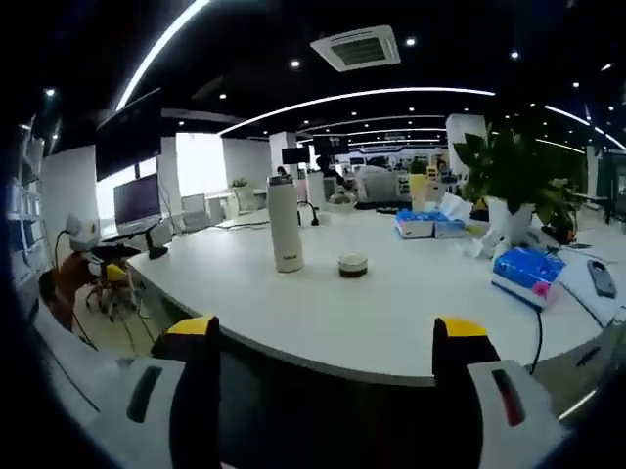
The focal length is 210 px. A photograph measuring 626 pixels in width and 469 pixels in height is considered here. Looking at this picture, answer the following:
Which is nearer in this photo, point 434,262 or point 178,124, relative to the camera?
point 434,262

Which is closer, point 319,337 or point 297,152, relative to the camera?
point 319,337

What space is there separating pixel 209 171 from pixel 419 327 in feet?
18.983

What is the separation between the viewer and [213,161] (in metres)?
4.845

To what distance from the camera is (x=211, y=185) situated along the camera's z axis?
15.906 feet

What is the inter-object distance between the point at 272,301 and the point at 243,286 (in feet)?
0.304

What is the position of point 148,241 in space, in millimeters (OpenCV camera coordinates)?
(-1015, 80, 865)

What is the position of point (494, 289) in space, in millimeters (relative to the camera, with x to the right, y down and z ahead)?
(308, 112, 267)

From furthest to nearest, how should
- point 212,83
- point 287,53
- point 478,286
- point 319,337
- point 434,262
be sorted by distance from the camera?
point 212,83 > point 287,53 > point 434,262 > point 478,286 > point 319,337

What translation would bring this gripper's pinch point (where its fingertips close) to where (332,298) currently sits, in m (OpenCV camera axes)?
(0.002, 0.066, 0.213)

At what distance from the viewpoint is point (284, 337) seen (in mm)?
251

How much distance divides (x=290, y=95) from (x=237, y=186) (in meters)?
2.322

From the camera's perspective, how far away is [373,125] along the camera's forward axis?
16.280 ft

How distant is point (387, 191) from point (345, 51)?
192.9 cm

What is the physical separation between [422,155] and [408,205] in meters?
4.393

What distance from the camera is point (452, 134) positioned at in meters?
4.080

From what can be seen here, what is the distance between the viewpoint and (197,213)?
289.3cm

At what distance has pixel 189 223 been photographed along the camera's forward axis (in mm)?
2802

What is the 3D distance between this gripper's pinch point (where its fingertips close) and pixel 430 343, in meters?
0.171

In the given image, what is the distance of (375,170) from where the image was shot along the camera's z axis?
2340 millimetres

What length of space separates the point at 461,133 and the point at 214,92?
5681mm

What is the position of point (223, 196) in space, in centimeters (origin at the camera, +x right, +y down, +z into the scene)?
(-231.4, -71.4, 431.1)

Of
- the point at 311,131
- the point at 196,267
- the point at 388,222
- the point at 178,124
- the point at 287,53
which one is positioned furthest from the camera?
the point at 311,131

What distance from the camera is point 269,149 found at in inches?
246.69

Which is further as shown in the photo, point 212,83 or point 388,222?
point 212,83

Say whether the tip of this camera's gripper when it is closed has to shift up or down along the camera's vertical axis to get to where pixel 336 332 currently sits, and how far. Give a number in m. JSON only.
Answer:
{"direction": "down", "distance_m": 0.087}

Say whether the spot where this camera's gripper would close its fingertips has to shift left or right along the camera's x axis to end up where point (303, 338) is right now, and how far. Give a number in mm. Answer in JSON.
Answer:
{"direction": "left", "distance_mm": 39}
